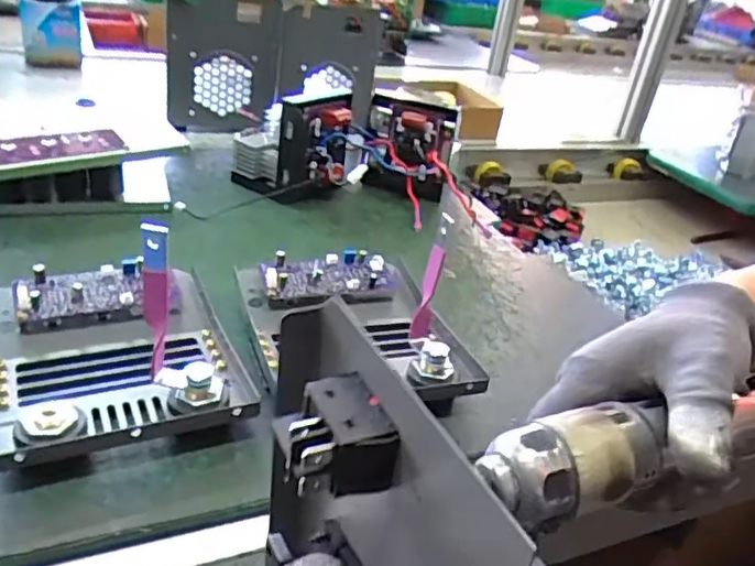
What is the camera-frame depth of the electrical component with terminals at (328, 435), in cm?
19.3
